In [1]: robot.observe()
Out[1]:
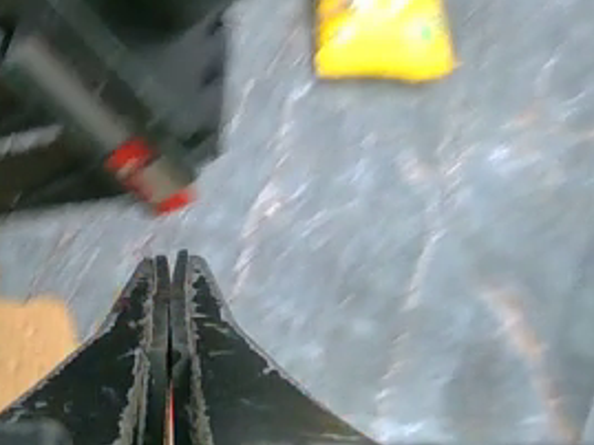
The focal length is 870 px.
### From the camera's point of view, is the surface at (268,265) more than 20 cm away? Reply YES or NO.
YES

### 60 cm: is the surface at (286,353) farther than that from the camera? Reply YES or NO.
NO

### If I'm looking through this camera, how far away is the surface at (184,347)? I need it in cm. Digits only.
10.4

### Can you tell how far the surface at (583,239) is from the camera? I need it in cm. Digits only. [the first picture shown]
41.6

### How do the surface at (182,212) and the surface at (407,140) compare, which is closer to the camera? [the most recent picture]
surface at (182,212)

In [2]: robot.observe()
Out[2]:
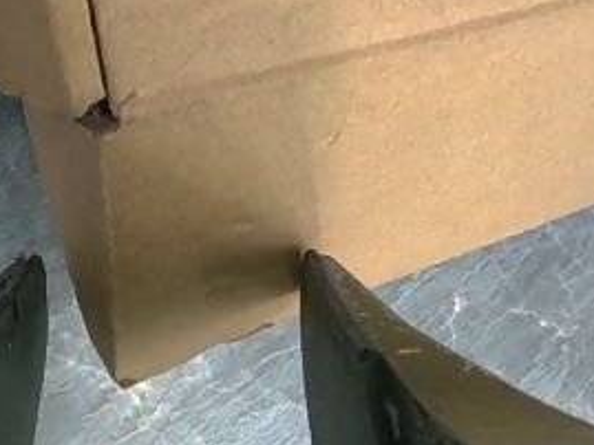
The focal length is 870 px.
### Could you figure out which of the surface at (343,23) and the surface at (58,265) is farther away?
surface at (58,265)

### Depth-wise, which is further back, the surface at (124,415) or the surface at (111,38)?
surface at (124,415)

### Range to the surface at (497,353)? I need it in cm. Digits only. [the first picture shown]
36.9

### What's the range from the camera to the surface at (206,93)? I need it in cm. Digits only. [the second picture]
12.2

